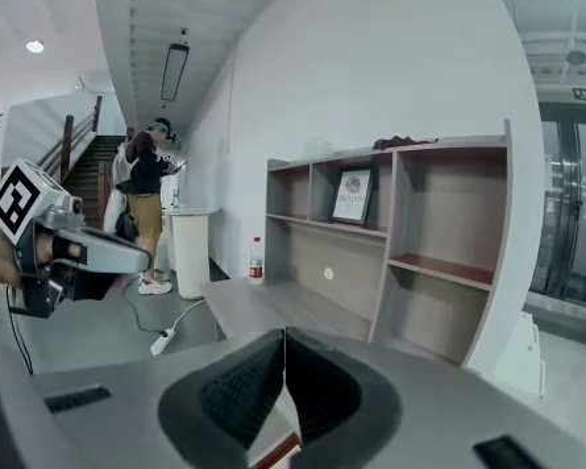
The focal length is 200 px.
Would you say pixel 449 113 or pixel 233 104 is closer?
pixel 449 113

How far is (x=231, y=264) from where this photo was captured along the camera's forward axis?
177.5cm

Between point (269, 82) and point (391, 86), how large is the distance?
0.89 m

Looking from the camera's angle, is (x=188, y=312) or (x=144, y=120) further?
(x=144, y=120)

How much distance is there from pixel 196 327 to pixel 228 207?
1034 millimetres

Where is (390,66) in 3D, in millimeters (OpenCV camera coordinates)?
(328, -556, 507)

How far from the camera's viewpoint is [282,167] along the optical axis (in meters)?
0.81

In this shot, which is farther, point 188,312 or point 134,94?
point 134,94

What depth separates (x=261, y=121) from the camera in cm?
119.1

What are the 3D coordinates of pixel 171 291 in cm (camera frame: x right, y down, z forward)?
(-109.8, 52.3, 159.2)

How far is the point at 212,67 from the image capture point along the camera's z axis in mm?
1941

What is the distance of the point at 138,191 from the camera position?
1311 mm

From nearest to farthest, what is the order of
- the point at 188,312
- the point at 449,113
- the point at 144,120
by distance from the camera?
1. the point at 449,113
2. the point at 188,312
3. the point at 144,120

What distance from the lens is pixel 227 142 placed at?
66.58 inches

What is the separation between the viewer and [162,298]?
1459 mm

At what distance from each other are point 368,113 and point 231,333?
0.85 m

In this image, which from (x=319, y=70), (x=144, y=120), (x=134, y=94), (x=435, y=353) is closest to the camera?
(x=435, y=353)

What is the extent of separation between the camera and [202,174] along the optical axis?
2512 millimetres

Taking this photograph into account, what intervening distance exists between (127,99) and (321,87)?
3.35 meters

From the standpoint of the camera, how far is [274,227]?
0.97 m

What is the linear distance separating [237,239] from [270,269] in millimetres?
709

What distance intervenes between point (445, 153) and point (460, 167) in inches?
3.21

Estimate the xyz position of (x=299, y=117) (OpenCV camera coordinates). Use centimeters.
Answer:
(3.5, -57.4, 89.6)
